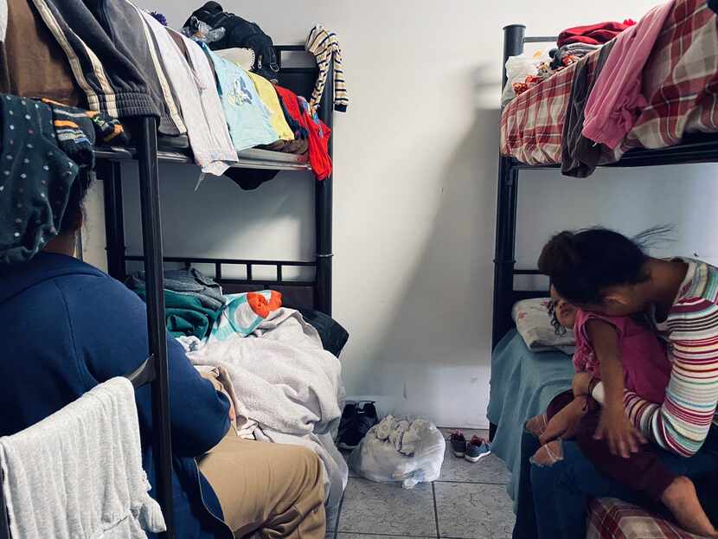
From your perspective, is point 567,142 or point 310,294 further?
point 310,294

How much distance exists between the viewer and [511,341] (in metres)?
2.33

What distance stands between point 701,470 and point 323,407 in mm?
967

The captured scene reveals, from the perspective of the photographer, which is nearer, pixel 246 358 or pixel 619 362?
pixel 619 362

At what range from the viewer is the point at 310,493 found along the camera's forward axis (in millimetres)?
1463

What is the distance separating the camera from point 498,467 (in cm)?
232

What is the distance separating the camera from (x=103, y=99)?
88 centimetres

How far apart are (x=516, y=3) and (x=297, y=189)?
45.4 inches

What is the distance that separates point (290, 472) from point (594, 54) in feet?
3.73

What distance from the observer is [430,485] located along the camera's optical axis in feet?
7.14

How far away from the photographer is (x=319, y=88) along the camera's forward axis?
7.66 ft

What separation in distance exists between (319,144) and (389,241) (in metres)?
0.54

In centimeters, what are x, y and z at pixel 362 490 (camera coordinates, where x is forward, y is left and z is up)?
(215, -1, -80)

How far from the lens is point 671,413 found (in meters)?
1.20

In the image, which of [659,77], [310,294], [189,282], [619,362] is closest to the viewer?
[659,77]

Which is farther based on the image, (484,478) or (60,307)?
(484,478)

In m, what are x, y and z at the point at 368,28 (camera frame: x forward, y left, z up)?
(2.41, -0.04, 0.98)

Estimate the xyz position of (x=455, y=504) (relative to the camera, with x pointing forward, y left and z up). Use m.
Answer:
(2.05, -0.33, -0.82)

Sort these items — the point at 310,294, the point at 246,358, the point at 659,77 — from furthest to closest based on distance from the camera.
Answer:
the point at 310,294
the point at 246,358
the point at 659,77

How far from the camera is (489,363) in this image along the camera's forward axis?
8.56 ft

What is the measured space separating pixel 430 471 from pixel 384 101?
148 cm

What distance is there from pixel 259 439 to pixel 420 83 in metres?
1.58

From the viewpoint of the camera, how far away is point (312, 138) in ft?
7.22
